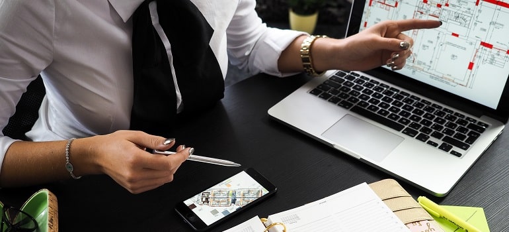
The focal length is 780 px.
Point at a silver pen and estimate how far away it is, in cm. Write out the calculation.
Location: (201, 158)
Endpoints: (153, 151), (240, 165)
Size in the image = sqrt((240 - 153)^2 + (165 - 151)^2) = 88 px
True size: about 11.3 cm
Distance = focal length * true size / size in the image = 780 * 11.3 / 88 = 100.2 cm
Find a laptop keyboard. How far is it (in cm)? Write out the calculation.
Location: (402, 112)
Endpoints: (322, 83), (476, 138)
Size in the image = sqrt((476 - 322)^2 + (138 - 83)^2) = 164 px
True size: about 23.4 cm
Distance = focal length * true size / size in the image = 780 * 23.4 / 164 = 111.3 cm
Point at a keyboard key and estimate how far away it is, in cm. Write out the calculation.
Location: (377, 118)
Endpoints: (352, 107), (402, 128)
Size in the image = sqrt((402 - 352)^2 + (128 - 107)^2) = 54 px
True size: about 7.8 cm
Distance = focal length * true size / size in the image = 780 * 7.8 / 54 = 112.7 cm
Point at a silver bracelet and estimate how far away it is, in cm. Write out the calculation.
Location: (68, 161)
Endpoints: (69, 138), (73, 177)
Size in the image = sqrt((73 - 69)^2 + (177 - 138)^2) = 39 px
True size: about 4.9 cm
Distance = focal length * true size / size in the image = 780 * 4.9 / 39 = 98.0 cm
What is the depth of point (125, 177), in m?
0.930
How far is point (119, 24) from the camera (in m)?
1.035
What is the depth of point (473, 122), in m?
1.080
